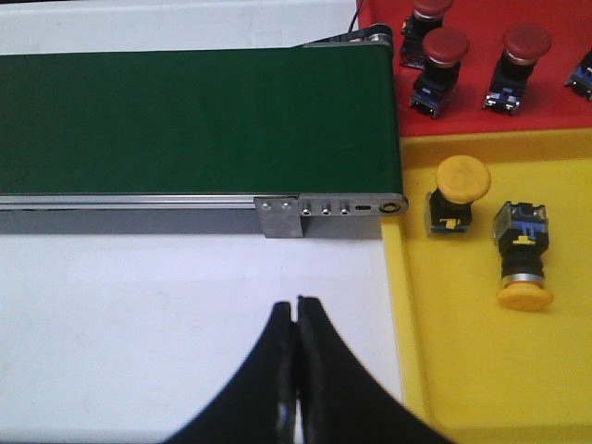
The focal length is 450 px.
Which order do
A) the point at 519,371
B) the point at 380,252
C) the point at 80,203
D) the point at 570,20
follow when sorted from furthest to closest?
1. the point at 570,20
2. the point at 380,252
3. the point at 80,203
4. the point at 519,371

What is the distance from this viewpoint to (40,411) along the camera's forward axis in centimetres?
34.9

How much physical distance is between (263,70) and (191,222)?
14.9 cm

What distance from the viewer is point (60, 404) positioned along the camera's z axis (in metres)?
0.350

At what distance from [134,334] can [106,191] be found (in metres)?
0.118

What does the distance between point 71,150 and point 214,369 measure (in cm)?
21.0

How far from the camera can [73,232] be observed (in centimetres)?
42.0

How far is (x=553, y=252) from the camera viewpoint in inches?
14.66

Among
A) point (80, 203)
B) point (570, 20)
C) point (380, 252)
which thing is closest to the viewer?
point (80, 203)

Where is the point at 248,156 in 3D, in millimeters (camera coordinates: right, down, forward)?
(-35, -43, 358)

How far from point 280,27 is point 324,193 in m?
0.276

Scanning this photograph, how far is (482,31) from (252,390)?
51.8 cm

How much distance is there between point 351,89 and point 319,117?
3.9cm

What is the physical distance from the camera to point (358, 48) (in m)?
0.402

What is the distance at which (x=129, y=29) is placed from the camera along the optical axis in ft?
1.777

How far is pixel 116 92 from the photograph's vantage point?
399mm

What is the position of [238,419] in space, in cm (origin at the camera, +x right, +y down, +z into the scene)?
(-0.8, 3.0, 6.6)

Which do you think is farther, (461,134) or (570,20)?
(570,20)

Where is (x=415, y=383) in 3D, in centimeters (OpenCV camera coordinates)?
(8.4, 11.8, 31.3)

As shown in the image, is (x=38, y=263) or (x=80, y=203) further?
(x=38, y=263)

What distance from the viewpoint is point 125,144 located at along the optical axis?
0.371 meters

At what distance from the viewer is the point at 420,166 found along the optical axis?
0.420 m

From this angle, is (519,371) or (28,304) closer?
(519,371)
